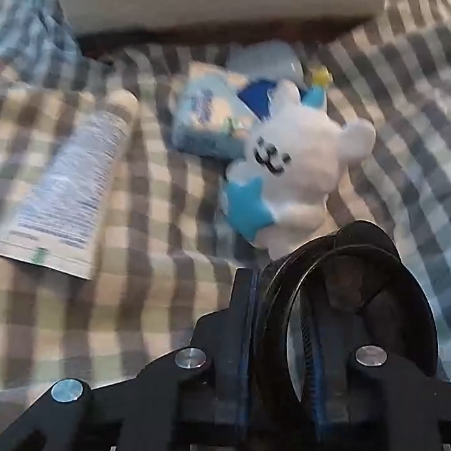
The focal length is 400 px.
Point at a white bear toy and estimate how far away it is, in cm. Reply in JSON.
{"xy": [296, 154], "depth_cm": 15.5}
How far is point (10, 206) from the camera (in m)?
0.119
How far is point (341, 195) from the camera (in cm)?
20.8
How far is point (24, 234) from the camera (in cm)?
10.8
